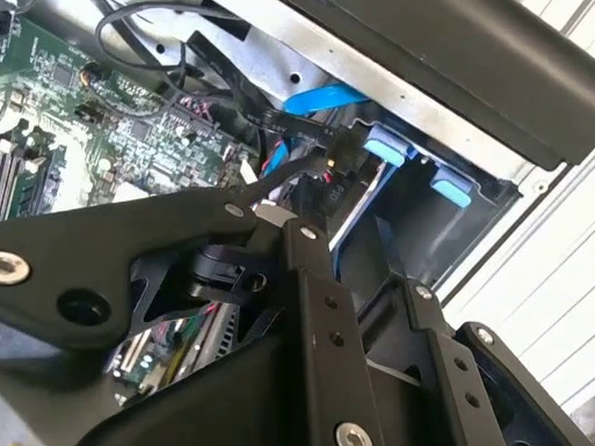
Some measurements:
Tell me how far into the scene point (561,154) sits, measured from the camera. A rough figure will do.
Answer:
15 cm from the camera.
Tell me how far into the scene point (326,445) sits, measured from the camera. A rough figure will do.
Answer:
6 cm from the camera.
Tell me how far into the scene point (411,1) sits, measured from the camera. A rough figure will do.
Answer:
14 cm from the camera.
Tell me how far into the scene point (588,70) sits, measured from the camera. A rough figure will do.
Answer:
15 cm from the camera.
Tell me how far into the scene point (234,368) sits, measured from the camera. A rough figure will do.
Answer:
8 cm from the camera.
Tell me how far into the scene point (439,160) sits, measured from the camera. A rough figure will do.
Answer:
18 cm from the camera.
